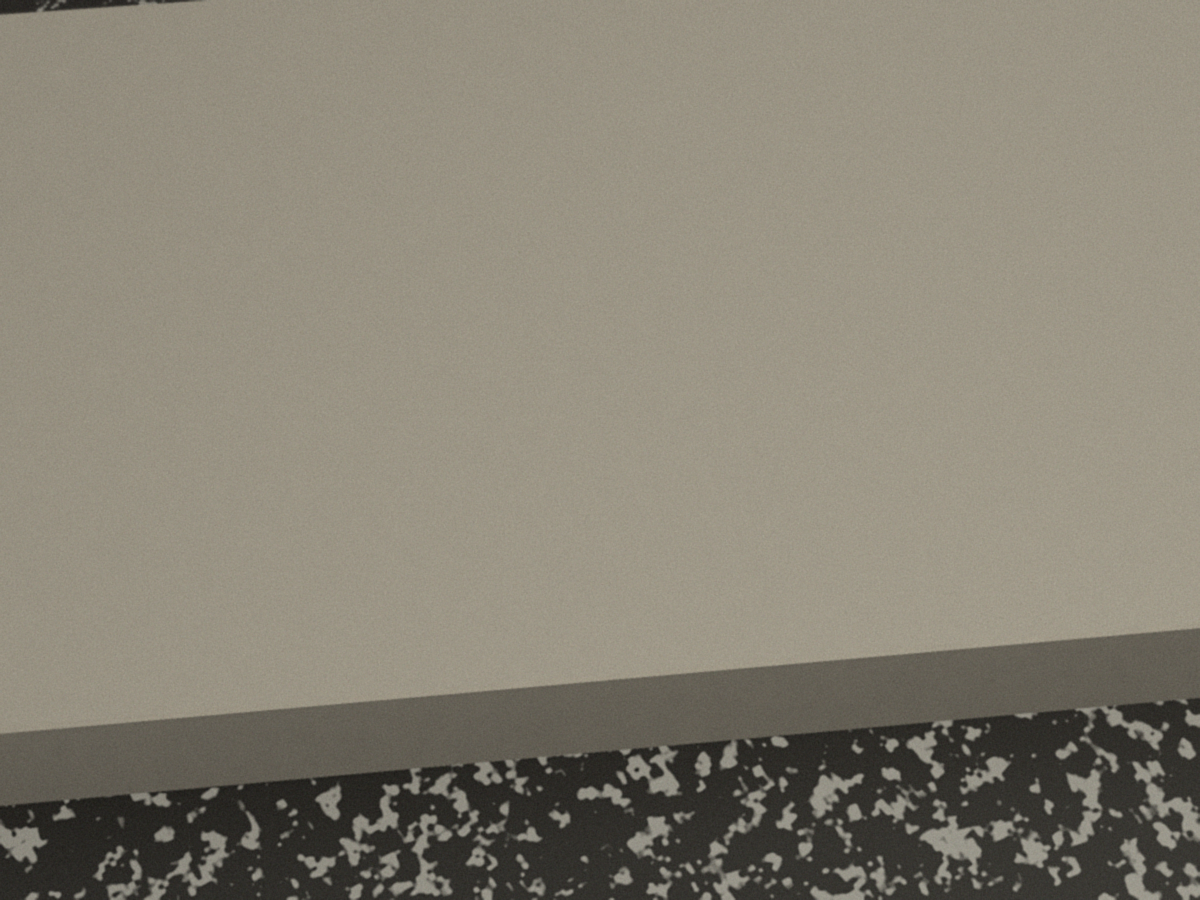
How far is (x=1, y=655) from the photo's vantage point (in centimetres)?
34.0

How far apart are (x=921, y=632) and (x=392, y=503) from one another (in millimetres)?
91

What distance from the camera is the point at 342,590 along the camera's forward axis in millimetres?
346

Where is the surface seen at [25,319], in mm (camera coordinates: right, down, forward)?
(-102, -23, 374)

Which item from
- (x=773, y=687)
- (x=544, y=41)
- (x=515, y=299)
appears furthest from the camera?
(x=544, y=41)

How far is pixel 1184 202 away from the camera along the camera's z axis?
389mm

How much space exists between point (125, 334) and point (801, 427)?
0.121m

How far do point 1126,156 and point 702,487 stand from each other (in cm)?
10.9

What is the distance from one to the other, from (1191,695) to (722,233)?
0.385 ft

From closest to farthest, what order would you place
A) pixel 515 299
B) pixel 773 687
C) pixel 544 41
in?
pixel 773 687 → pixel 515 299 → pixel 544 41

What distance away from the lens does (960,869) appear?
35.5cm

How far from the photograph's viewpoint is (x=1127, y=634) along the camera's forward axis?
1.129 ft

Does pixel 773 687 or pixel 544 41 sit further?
pixel 544 41

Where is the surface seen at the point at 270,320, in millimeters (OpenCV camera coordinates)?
(-59, -23, 374)

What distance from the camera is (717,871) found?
355 millimetres

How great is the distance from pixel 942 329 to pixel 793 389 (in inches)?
1.18

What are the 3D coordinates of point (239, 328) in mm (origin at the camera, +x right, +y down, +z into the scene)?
(-64, -22, 373)

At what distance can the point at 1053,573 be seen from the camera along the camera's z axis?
349 millimetres

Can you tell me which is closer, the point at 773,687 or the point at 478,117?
the point at 773,687

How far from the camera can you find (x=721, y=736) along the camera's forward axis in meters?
0.364

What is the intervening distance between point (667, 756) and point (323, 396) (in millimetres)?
87

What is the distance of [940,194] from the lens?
0.389 metres
